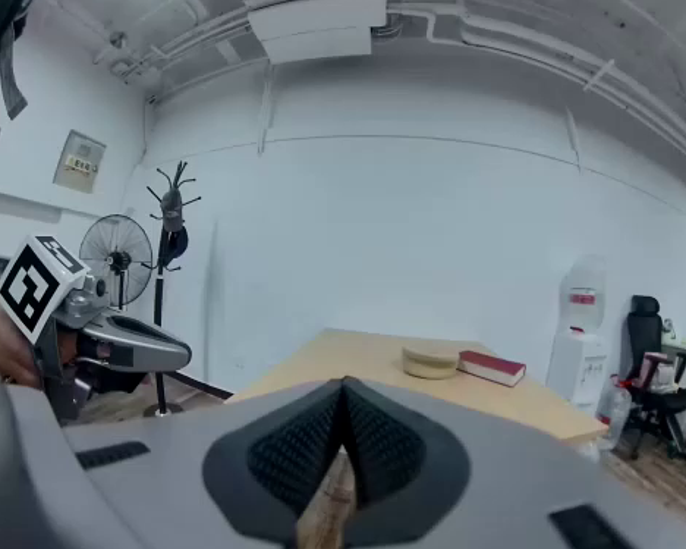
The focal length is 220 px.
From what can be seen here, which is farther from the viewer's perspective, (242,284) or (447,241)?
(242,284)

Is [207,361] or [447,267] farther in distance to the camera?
[207,361]

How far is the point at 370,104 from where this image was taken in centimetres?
149.7

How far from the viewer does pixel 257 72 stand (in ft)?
5.609

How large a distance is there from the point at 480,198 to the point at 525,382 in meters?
1.167

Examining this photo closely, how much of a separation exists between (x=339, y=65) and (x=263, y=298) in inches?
85.20

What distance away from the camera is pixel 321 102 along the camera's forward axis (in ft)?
5.170

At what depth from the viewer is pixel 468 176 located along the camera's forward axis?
134.3 cm

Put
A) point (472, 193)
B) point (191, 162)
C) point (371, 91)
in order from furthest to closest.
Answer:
point (191, 162), point (371, 91), point (472, 193)

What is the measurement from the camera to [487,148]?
1.323 m

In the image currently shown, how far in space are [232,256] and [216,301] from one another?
1.291 ft

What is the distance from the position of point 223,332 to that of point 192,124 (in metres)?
2.179

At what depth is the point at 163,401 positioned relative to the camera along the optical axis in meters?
1.176

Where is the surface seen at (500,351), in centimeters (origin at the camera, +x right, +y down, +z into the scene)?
(104.7, 51.6, 125.5)

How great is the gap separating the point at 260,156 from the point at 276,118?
15.93 inches

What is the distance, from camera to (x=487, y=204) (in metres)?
1.313

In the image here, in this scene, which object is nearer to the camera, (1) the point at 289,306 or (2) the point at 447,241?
(2) the point at 447,241

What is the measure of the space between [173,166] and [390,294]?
8.019ft

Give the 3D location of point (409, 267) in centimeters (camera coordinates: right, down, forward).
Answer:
(42.9, -4.2, 138.9)

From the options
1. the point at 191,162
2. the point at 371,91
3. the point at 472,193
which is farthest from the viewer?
the point at 191,162

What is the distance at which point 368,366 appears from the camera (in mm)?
834

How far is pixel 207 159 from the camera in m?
1.738

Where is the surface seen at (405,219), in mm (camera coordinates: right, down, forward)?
(412, -362, 1407)
